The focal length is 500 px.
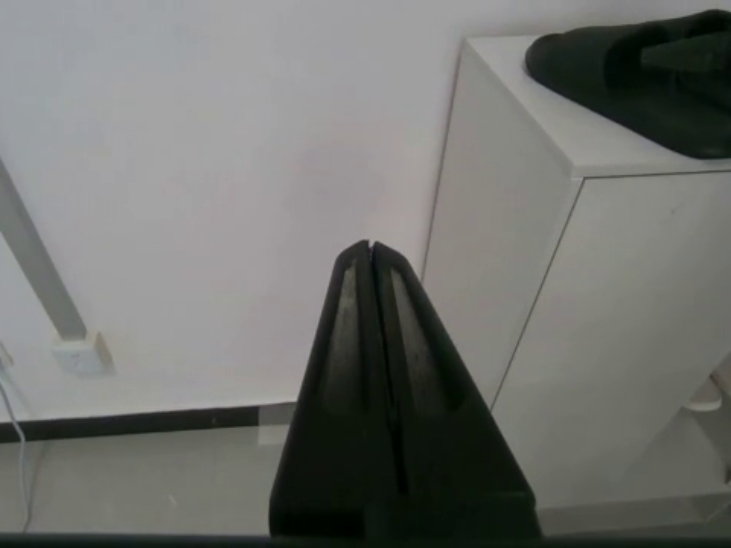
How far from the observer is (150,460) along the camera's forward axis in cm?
96.7

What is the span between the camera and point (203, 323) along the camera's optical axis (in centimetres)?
82.9

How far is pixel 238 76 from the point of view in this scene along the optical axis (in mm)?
583

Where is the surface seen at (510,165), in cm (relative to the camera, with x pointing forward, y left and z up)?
(48.3, -13.5, 10.3)

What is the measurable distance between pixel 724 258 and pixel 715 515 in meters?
0.830

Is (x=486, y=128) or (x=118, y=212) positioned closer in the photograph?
(x=486, y=128)

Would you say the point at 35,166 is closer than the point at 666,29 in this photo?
No

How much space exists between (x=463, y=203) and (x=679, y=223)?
0.791 ft

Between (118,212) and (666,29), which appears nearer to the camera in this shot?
(666,29)

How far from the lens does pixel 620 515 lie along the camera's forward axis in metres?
0.996

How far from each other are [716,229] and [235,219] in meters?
0.555

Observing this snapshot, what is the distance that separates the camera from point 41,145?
0.592 meters

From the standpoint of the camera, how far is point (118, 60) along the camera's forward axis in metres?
0.548

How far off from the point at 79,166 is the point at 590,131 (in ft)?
1.930

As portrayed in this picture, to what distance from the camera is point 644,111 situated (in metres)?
0.405

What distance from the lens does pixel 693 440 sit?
3.099 feet

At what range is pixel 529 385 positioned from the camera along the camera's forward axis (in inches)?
21.95

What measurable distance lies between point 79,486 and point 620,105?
3.517 feet

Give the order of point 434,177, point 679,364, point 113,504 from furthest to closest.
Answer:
1. point 113,504
2. point 434,177
3. point 679,364

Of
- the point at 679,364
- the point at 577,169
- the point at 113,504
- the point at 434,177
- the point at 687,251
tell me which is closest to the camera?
the point at 577,169

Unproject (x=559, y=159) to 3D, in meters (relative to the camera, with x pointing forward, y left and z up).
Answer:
(0.396, -0.148, 0.089)

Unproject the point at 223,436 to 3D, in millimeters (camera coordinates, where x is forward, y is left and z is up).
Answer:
(1015, 303, -341)

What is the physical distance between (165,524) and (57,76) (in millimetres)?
763
